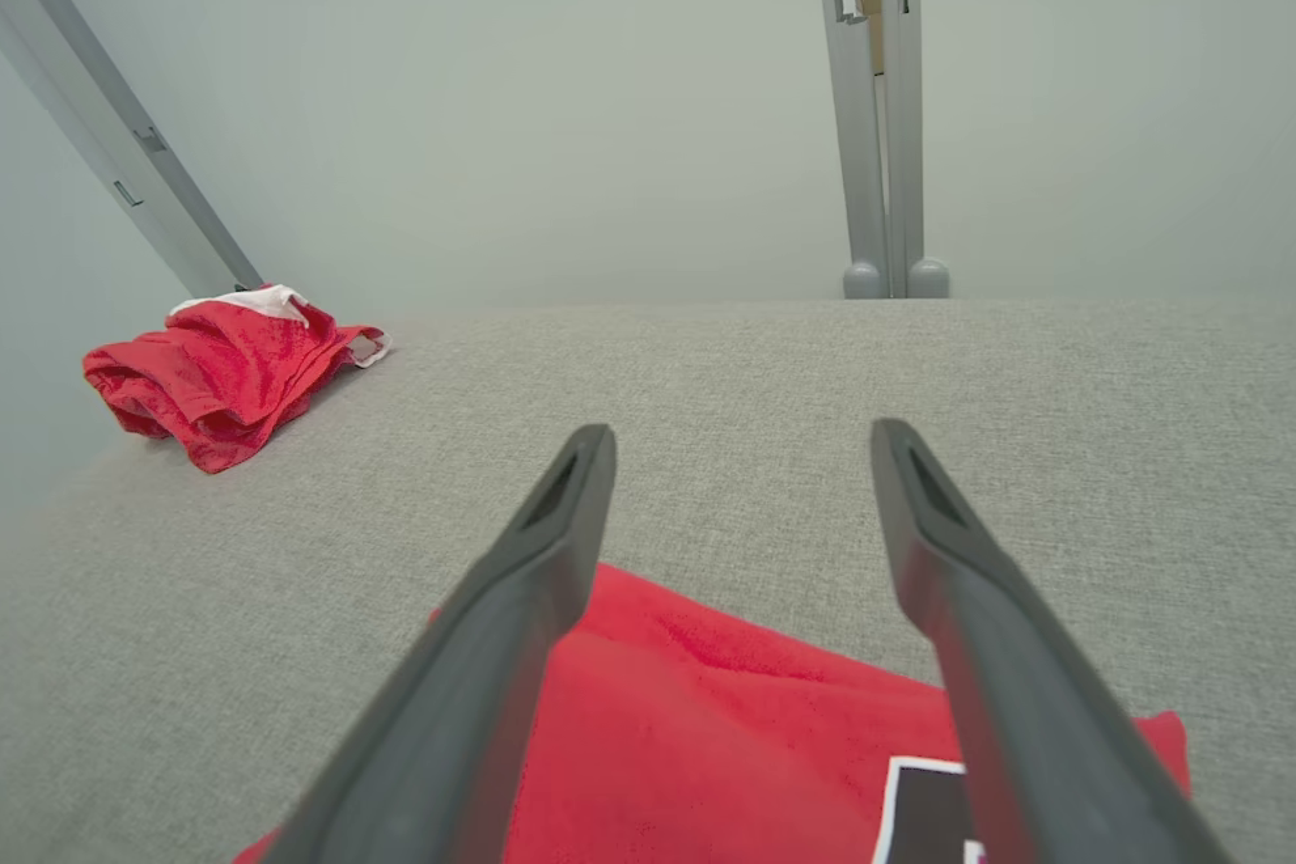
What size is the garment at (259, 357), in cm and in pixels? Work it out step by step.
Real span ≈ 15.8 cm
Edge pixels: (124, 428), (333, 319)
Span in the image = √((333 − 124)² + (428 − 319)²) = 236 px
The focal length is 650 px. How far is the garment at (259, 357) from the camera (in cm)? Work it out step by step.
Distance from the camera = focal length × real span ÷ span in the image = 650 × 15.8 ÷ 236 = 43.5 cm
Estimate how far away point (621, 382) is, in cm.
36.1
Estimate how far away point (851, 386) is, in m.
0.316
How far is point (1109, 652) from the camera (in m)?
0.192
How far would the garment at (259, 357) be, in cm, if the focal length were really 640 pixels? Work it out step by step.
Distance from the camera = focal length × real span ÷ span in the image = 640 × 15.8 ÷ 236 = 42.8 cm
